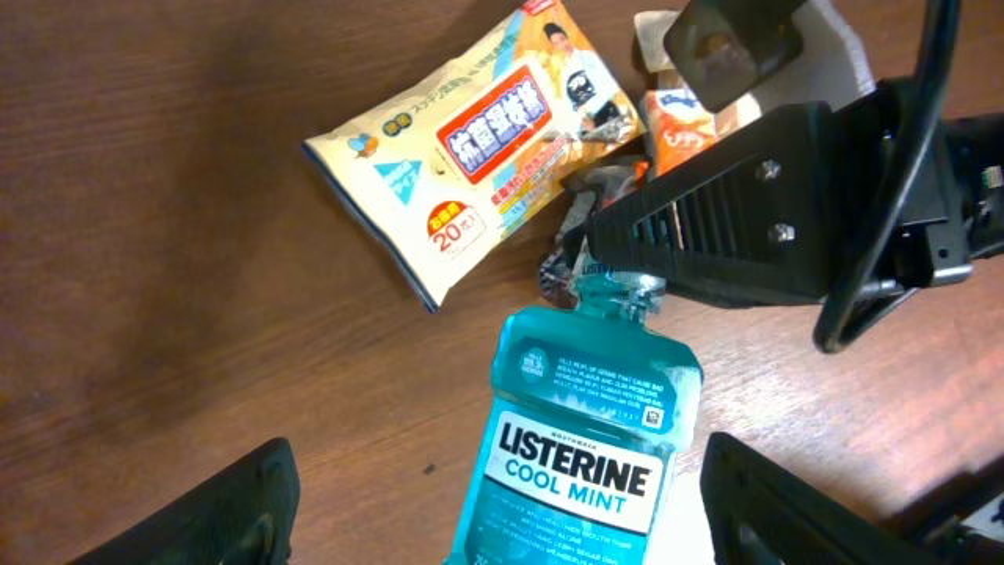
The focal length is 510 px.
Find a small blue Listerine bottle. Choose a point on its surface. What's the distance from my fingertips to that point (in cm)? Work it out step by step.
Where the fingertips would meet: pixel (497, 463), depth ≈ 9.5 cm
Small blue Listerine bottle: pixel (593, 379), depth ≈ 15.0 cm
Ahead = object depth - fingertip depth = 15.0 - 9.5 = 5.5 cm
Right of the fingertips ≈ 2.8 cm
Down from the fingertips ≈ -0.6 cm
Straight-line distance = sqrt(ahead^2 + right^2 + down^2) = sqrt(5.5^2 + 2.8^2 + (-0.6)^2) = 6.2 cm
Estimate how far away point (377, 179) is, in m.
0.324
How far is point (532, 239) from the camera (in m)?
0.382
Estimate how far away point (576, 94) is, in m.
0.364
